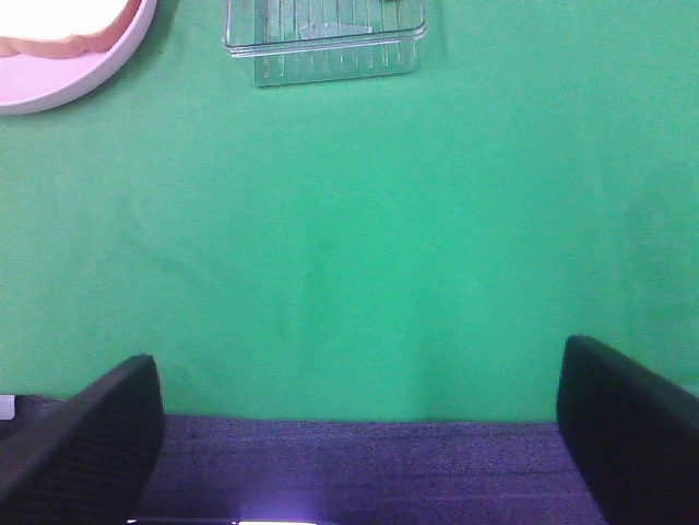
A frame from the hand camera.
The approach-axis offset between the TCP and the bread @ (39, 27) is 32.5 centimetres.
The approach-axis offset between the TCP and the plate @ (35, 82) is 32.6 centimetres.
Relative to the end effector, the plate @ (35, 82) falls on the left.
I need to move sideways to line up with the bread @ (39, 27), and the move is 21.4 centimetres to the left.
